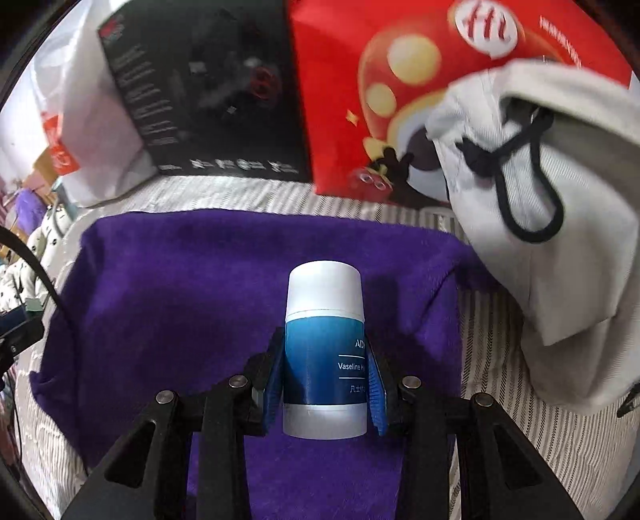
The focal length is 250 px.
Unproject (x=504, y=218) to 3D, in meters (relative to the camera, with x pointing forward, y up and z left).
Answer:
(0.067, 0.019, -0.062)

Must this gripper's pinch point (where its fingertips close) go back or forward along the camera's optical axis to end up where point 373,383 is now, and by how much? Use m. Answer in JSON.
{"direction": "back", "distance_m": 0.043}

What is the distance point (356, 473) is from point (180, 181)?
320mm

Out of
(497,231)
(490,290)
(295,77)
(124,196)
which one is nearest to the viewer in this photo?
(497,231)

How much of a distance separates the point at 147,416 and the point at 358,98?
0.575 ft

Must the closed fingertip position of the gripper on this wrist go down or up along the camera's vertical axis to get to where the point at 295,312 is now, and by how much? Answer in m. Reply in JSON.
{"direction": "up", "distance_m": 0.019}

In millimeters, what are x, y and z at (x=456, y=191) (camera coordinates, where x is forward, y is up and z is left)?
(99, 37, -61)

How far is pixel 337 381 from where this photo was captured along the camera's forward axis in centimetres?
8.5

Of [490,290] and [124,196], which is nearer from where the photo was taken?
[490,290]

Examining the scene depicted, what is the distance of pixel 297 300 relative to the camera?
10.6cm

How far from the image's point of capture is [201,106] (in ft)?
0.51

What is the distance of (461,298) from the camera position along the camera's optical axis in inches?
5.85

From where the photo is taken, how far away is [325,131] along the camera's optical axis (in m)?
0.15

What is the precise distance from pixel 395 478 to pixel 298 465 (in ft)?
0.17

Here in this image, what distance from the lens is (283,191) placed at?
0.21m

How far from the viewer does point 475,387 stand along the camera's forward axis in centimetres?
11.9

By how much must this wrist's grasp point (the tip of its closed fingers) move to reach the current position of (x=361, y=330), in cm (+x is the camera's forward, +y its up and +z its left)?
(-3.1, 1.2, -1.4)

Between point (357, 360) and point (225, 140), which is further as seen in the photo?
point (225, 140)

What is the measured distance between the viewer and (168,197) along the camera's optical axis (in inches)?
9.03

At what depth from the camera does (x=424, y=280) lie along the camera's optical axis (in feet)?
0.41

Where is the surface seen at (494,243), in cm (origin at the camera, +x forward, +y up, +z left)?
(7.9, 1.1, -6.6)

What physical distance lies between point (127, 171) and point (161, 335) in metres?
0.23

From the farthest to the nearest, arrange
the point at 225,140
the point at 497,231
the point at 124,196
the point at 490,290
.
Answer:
the point at 124,196 → the point at 225,140 → the point at 490,290 → the point at 497,231

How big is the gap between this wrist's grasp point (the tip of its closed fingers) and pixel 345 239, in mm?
57

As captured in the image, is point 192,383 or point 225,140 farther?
point 225,140

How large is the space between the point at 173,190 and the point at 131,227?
86mm

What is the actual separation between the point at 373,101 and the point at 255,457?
0.694 ft
